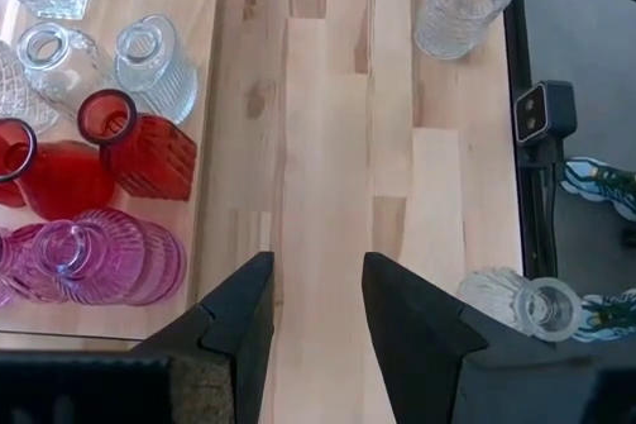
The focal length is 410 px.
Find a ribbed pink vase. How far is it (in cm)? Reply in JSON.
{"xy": [109, 255], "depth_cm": 23.5}
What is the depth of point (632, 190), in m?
1.113
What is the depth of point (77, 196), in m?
0.311
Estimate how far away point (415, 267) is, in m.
0.369
